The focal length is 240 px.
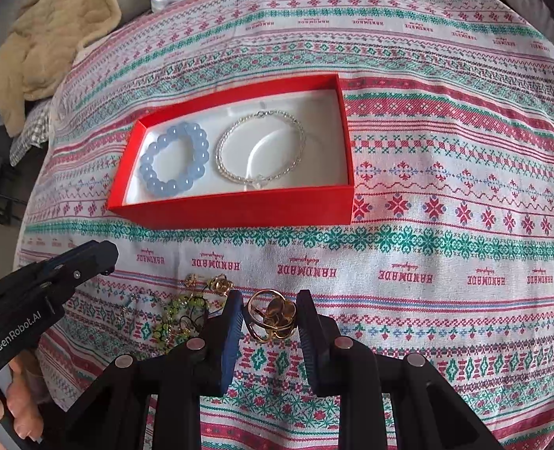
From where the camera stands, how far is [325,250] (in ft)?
0.524

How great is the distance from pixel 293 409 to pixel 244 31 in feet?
1.343

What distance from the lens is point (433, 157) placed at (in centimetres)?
15.6

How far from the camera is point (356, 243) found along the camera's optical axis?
158 millimetres

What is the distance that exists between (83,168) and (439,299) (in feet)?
1.395

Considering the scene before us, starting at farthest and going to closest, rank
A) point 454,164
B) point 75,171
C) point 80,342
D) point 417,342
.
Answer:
point 75,171, point 80,342, point 454,164, point 417,342

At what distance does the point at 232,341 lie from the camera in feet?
0.267

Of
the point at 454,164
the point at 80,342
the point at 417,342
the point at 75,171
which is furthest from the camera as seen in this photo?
the point at 75,171

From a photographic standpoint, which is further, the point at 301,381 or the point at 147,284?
the point at 147,284

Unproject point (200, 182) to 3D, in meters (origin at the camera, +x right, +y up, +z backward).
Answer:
(-0.055, 0.031, -0.165)

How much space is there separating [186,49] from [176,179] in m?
0.275

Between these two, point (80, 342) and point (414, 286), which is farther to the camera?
point (80, 342)

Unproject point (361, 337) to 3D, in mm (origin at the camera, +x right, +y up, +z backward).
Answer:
(55, -72, -138)

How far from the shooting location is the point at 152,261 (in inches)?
7.79

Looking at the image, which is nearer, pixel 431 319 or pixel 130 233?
pixel 431 319

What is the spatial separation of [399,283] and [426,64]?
0.235 metres

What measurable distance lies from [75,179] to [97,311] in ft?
0.611

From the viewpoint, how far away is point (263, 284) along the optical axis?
17.0 centimetres

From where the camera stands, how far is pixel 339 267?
0.505 ft

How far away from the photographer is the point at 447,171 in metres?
0.153

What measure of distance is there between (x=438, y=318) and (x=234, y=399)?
0.158m

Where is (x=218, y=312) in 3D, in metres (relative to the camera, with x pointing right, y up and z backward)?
(-0.044, -0.066, -0.171)

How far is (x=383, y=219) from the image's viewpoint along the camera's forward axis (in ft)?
0.514
